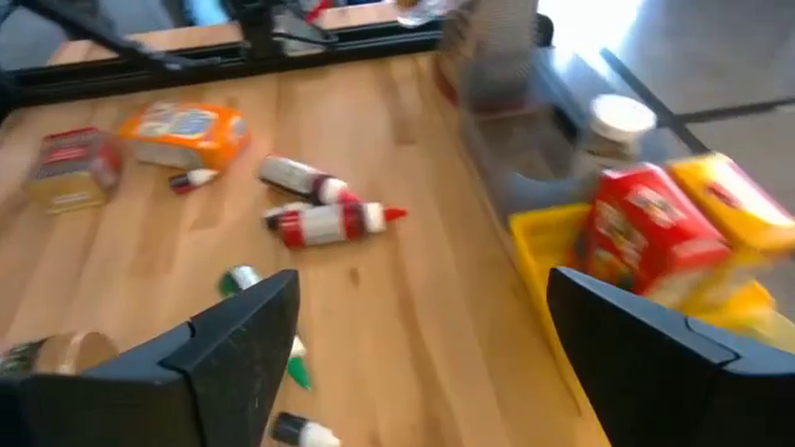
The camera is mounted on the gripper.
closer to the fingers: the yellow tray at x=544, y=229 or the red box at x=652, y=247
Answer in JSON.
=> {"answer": "red box"}
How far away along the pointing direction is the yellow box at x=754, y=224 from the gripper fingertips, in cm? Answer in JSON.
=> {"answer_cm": 11.9}
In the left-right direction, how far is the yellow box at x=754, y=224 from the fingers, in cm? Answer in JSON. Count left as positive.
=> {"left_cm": -19.6}
